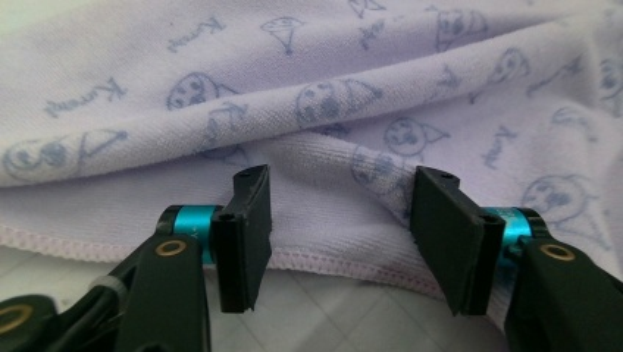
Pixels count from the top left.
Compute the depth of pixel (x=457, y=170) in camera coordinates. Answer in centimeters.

11

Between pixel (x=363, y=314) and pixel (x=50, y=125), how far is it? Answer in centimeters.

11

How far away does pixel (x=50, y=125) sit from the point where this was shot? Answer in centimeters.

10

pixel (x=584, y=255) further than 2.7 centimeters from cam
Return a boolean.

True

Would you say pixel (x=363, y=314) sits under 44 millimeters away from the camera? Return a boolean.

False

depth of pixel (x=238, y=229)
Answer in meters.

0.07

